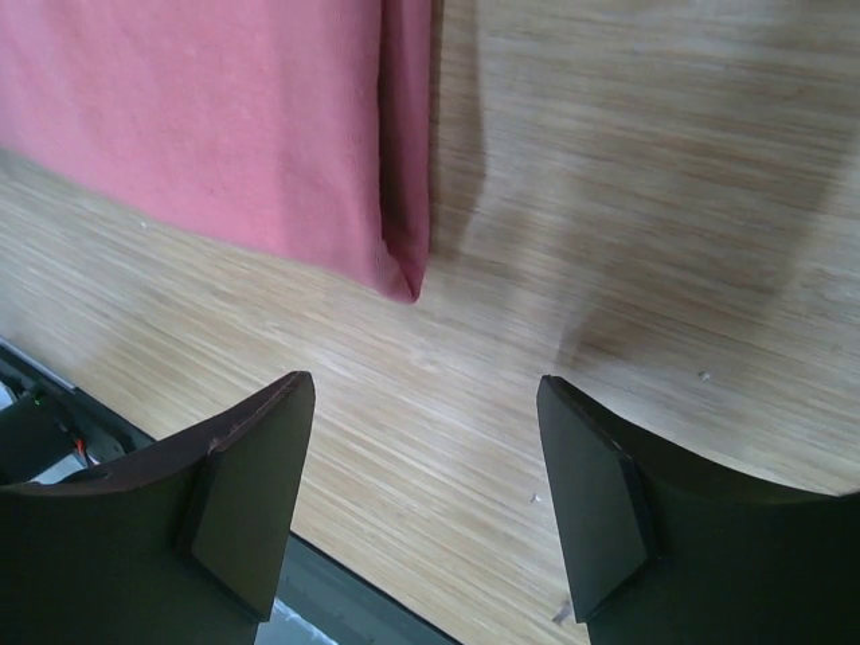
- tool tip to the pink cloth at (x=261, y=124) along axis: 49mm.
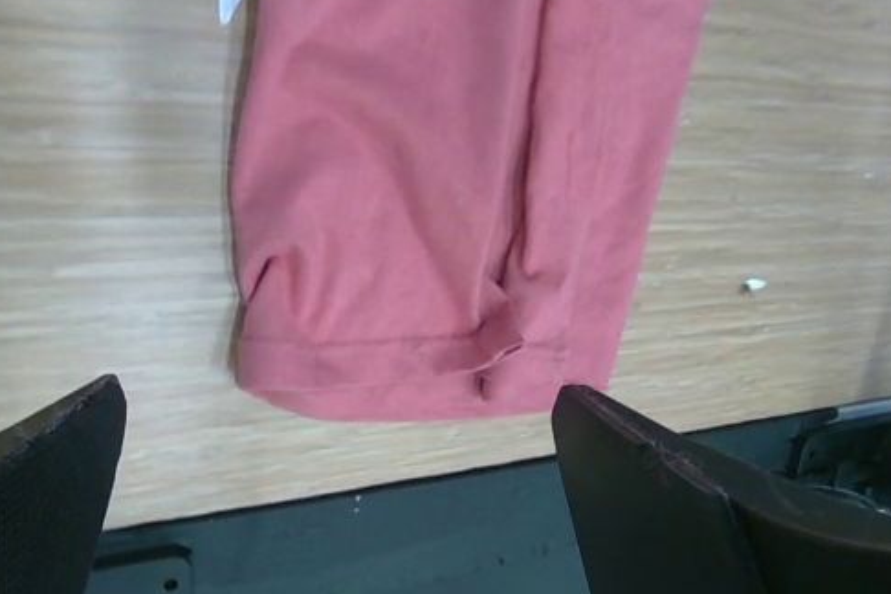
- tool tip to the fabric at (x=479, y=28) along axis: 213mm.
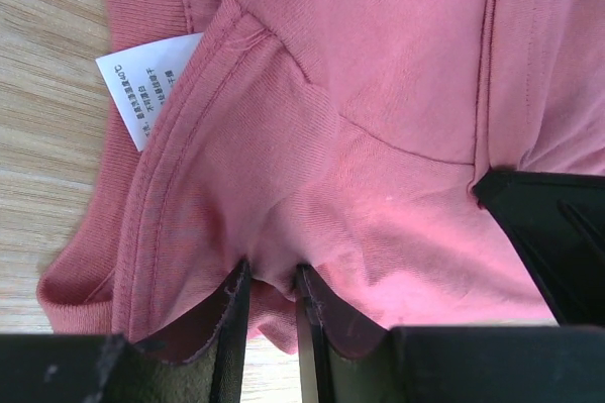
- tool tip to the white care label at (x=141, y=75) along axis: 13mm.
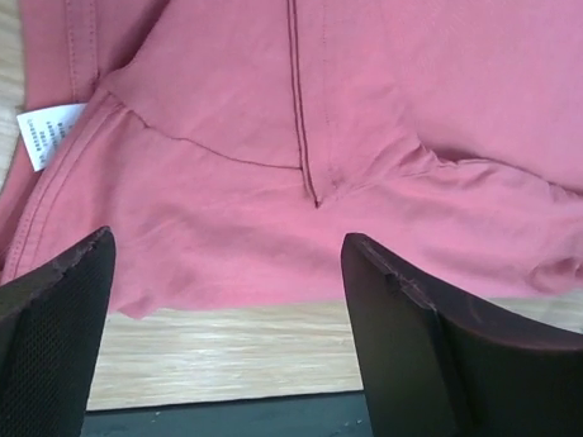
- tool tip to the white care label at (x=46, y=126) along axis: 69mm.
